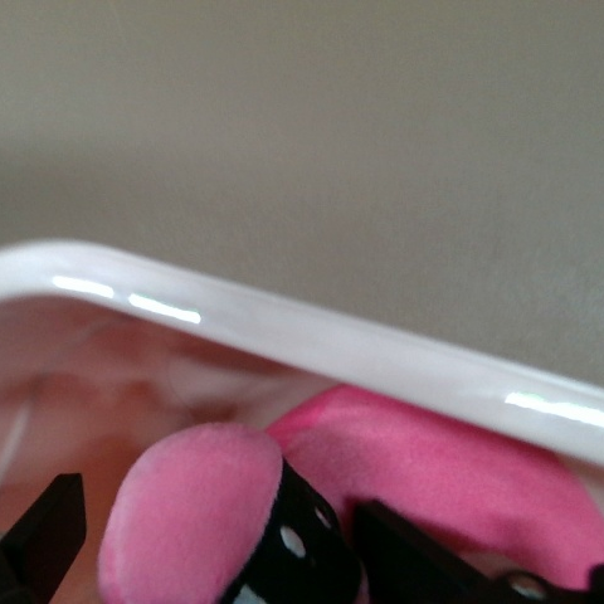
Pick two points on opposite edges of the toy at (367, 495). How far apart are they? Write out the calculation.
Actual size ≈ 13.0 cm
Opposite edges: (120, 495), (588, 495)
Size in pixels = 588 − 120 = 468 px
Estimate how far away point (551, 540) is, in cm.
13.3
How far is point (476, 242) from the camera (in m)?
0.229
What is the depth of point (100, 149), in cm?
28.5
